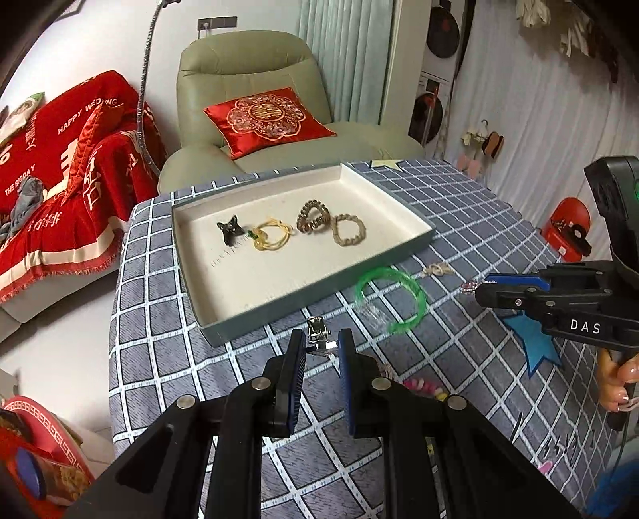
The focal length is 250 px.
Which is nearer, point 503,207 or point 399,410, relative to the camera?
point 399,410

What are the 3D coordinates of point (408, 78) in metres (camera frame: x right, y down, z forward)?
(0.479, -1.078, 0.989)

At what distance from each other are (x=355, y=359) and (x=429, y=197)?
418mm

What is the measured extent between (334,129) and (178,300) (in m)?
0.997

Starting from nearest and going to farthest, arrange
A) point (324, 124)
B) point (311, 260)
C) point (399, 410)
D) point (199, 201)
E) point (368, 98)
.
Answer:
1. point (399, 410)
2. point (311, 260)
3. point (199, 201)
4. point (368, 98)
5. point (324, 124)

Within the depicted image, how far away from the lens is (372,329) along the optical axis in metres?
0.224

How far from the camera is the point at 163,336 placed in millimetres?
197

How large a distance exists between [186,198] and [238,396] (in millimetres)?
391

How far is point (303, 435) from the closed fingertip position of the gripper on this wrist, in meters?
0.091

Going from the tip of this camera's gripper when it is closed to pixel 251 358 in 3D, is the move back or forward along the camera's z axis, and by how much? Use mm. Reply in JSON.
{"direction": "forward", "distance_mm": 64}

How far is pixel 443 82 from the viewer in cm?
143.0

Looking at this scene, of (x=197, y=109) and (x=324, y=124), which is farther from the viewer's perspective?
(x=324, y=124)

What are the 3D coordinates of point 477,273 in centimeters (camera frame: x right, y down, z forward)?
(21.1, 0.1, 28.8)

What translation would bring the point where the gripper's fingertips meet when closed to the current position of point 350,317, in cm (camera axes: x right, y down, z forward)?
(2.7, 0.7, 10.1)

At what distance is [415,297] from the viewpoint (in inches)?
9.95

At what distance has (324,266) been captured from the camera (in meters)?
0.270

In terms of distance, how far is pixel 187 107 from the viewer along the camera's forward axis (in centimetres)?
79.8

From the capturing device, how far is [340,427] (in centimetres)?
16.1

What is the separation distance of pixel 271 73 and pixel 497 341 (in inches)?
52.90

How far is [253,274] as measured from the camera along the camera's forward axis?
254 millimetres

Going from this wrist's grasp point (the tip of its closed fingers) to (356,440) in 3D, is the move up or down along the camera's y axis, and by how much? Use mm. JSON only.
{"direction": "down", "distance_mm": 91}

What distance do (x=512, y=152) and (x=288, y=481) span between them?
2531 mm

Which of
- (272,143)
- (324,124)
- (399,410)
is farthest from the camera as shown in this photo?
(324,124)

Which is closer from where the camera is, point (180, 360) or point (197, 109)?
point (180, 360)

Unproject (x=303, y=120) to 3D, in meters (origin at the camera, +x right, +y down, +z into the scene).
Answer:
(-0.075, -0.602, 0.839)

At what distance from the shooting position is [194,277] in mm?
243

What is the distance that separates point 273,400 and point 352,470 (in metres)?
0.125
